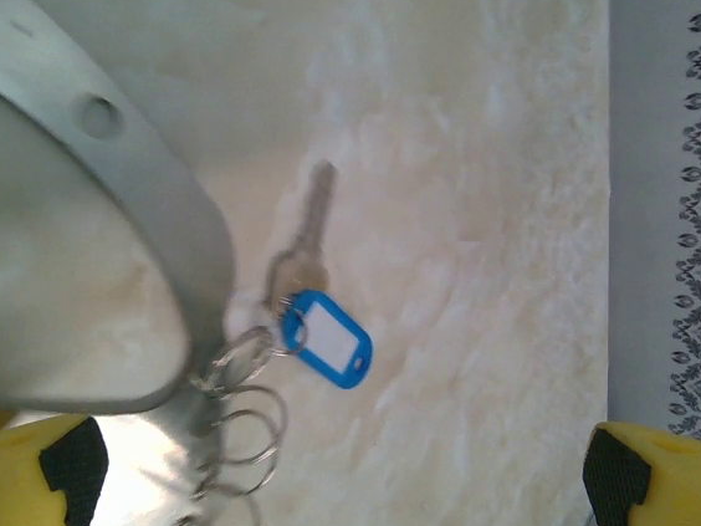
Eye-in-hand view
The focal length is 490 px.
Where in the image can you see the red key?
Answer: not found
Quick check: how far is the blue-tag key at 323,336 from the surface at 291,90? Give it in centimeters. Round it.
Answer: 8
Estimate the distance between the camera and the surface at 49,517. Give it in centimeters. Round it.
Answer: 8
